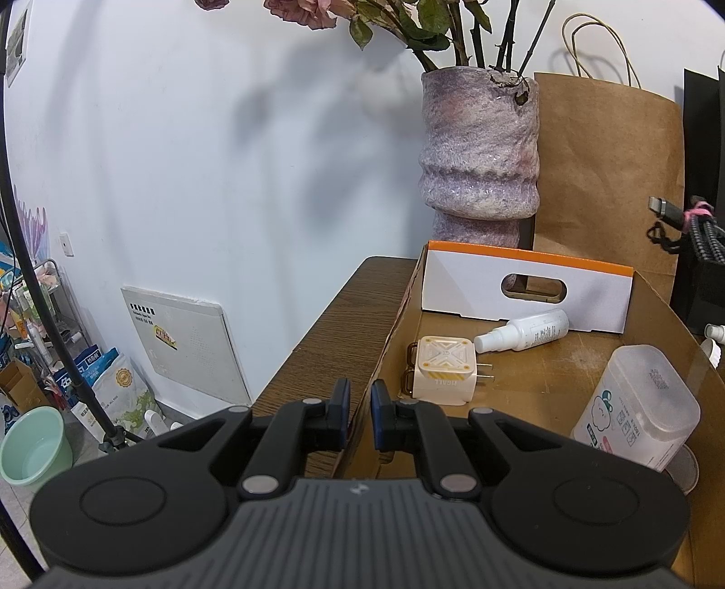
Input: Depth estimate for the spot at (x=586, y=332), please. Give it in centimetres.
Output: 29.1
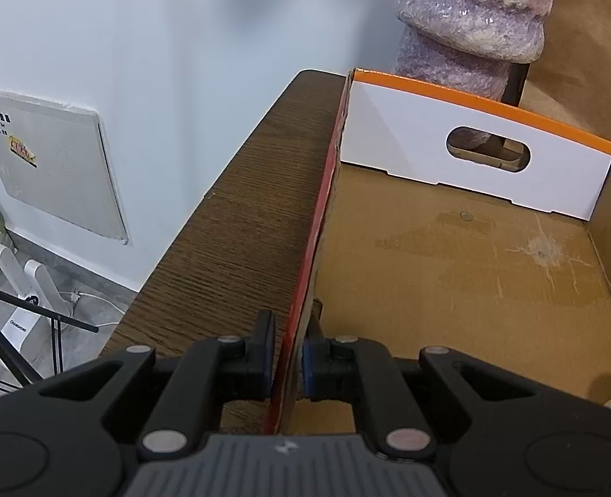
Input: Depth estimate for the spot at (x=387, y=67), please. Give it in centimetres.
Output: 41.9
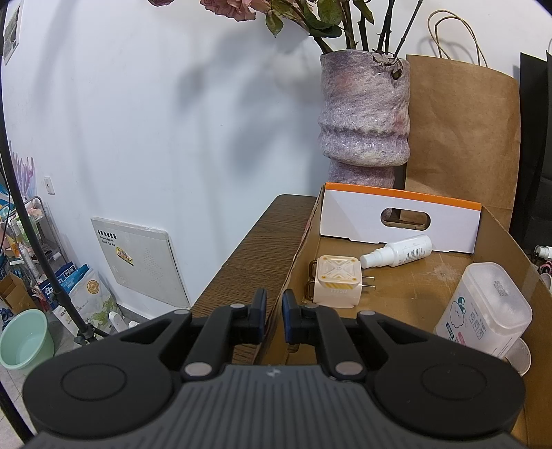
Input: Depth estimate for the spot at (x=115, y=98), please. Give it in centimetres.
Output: 53.2
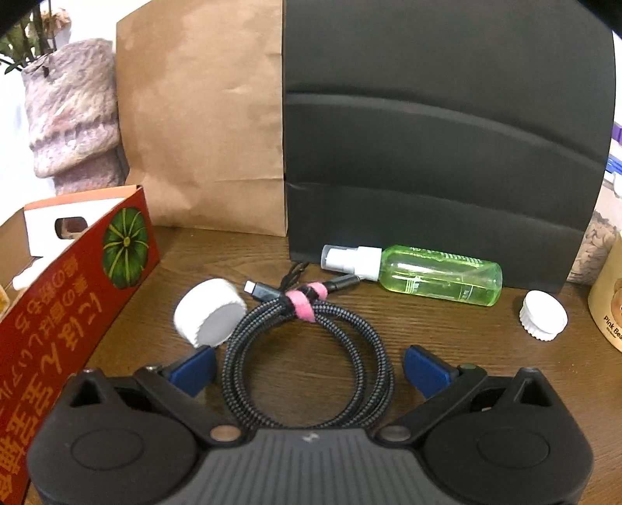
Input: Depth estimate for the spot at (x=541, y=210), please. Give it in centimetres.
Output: 16.5
